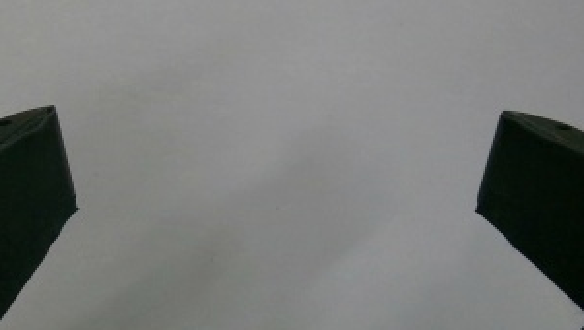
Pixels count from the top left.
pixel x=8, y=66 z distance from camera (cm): 16.7
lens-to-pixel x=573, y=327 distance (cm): 16.8
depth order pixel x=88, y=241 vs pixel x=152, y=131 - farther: pixel x=152, y=131
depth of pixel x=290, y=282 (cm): 15.2
